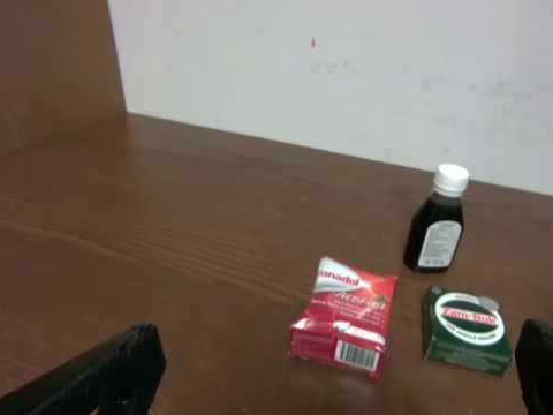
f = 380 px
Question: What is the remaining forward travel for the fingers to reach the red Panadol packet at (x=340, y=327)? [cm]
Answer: 13.2 centimetres

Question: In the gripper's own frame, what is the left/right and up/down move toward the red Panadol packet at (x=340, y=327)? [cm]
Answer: right 0.7 centimetres and down 12.2 centimetres

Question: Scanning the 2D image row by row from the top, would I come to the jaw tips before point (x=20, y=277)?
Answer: no

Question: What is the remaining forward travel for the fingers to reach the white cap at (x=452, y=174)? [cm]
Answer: 24.5 centimetres

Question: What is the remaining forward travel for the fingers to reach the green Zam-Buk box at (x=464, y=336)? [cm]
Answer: 14.3 centimetres

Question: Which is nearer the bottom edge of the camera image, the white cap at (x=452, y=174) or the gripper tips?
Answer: the gripper tips

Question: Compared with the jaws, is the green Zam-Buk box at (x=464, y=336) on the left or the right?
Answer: right

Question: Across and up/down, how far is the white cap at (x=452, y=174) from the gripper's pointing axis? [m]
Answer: right 0.108 metres and down 0.049 metres

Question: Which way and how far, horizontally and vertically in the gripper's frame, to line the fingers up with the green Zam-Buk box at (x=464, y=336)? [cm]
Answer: right 10.3 centimetres and down 14.2 centimetres

